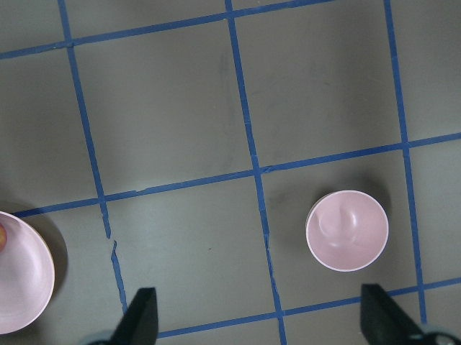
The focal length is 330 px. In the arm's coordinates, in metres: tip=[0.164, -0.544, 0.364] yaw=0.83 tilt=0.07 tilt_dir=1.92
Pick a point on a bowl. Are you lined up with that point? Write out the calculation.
Bowl: pixel (346, 223)
Spot straight below the gripper: (234, 200)
Offset right in the picture ≈ 0.178 m
Offset up in the picture ≈ -0.041 m
Picture right, in the arm's axes = (cos(yaw), sin(yaw)) = (cos(0.83), sin(0.83)) = (0.675, 0.738)
Picture up, in the arm's axes = (-sin(yaw), cos(yaw)) = (-0.738, 0.675)
Move = offset right · picture right + offset up · picture up = 0.178 · (0.675, 0.738) + (-0.041) · (-0.738, 0.675) = (0.150, 0.104) m
New position = tip + move = (0.164, -0.544) + (0.150, 0.104) = (0.314, -0.440) m
Length of the move = √(0.150² + 0.104²) = 0.183 m
Lined up (within 0.02 m)? 0.183 ≥ 0.02, so no
